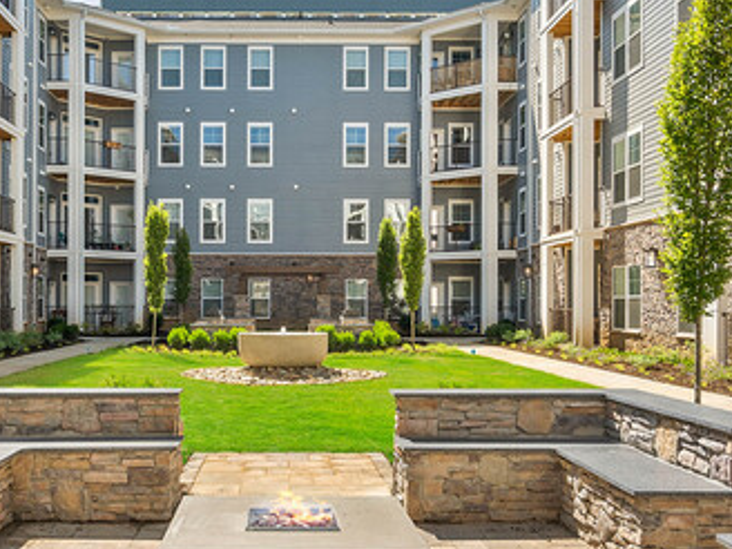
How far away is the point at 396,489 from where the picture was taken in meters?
8.30

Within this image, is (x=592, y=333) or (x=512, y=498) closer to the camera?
(x=512, y=498)

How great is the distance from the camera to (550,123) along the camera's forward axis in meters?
25.7

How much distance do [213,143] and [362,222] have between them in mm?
6791

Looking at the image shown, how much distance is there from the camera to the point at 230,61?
3396cm

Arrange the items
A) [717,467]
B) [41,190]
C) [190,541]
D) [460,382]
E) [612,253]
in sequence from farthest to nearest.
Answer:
[41,190]
[612,253]
[460,382]
[717,467]
[190,541]

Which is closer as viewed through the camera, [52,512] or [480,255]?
[52,512]

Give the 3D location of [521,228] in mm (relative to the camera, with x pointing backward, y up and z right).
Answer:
(-30250, 1516, 5212)

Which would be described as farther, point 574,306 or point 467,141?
point 467,141

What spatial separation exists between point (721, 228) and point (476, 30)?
2476 cm

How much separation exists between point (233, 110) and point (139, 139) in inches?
176

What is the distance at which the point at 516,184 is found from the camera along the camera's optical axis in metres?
31.3

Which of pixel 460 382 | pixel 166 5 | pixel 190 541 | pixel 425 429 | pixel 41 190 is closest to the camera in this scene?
pixel 190 541

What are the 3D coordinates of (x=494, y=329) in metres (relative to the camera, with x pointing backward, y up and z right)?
(-27.88, -1.84, 3.99)

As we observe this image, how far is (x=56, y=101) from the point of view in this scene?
3055 centimetres

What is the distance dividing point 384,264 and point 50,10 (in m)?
14.8

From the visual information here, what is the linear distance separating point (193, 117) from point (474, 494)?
28.4 meters

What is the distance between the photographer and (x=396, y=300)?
31.3 metres

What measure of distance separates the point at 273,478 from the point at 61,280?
24678 millimetres

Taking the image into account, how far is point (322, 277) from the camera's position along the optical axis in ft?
111

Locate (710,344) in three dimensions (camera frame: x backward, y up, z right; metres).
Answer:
(-16.87, -1.40, 6.47)

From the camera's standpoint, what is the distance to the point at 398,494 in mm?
8141

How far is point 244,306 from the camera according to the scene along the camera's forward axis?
3363 centimetres
